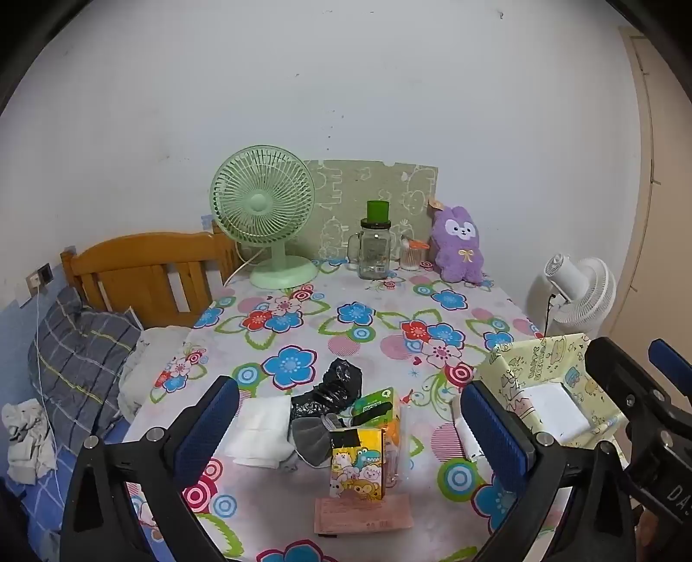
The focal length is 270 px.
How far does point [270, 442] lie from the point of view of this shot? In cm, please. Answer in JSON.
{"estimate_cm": 25}

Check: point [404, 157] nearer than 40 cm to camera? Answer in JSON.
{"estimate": false}

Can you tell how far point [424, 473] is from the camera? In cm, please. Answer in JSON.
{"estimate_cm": 24}

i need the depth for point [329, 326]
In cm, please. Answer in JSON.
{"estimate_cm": 48}

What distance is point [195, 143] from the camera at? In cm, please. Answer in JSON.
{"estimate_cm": 57}

